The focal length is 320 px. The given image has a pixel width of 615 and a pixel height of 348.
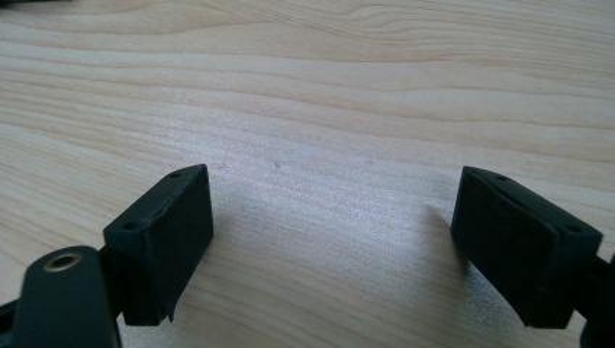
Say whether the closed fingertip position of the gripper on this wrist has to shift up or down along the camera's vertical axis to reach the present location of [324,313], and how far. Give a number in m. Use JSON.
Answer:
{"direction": "down", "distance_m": 0.034}

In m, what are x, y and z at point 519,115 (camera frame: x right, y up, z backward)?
(0.085, 0.023, -0.124)

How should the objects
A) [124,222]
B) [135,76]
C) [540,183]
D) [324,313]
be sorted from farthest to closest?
[135,76], [540,183], [324,313], [124,222]

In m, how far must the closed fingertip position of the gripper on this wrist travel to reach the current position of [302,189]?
0.011

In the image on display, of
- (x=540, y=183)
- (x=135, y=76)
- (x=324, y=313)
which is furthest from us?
(x=135, y=76)

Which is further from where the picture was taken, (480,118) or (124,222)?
(480,118)

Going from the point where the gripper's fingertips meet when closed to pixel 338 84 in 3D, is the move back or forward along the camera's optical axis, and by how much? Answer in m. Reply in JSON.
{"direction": "forward", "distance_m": 0.018}

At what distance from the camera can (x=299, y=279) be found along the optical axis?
9.5 centimetres

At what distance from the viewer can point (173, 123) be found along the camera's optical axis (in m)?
0.121

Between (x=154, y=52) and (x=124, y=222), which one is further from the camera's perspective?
(x=154, y=52)

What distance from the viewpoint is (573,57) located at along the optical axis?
14.0 cm

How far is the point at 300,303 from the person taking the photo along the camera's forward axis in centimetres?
9.2

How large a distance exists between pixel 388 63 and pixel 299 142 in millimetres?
56

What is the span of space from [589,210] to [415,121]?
6.5 cm

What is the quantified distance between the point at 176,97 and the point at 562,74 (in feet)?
0.536

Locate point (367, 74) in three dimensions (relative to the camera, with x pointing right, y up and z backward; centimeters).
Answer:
(2.6, 4.2, -13.3)

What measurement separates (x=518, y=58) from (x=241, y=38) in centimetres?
12.4

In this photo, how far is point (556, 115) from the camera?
12.5cm

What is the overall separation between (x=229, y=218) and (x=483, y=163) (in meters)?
0.092

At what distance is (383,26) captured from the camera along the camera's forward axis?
0.147 meters

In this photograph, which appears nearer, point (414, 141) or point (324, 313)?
point (324, 313)

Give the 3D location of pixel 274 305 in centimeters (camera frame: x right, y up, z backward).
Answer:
(-0.9, -3.8, -9.1)

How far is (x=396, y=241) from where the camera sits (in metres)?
0.100

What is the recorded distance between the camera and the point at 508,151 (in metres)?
0.116

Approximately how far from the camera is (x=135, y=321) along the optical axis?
0.063 m

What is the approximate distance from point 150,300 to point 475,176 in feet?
0.265

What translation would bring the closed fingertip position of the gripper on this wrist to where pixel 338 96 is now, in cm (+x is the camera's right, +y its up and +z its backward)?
(0.4, 3.8, -1.5)
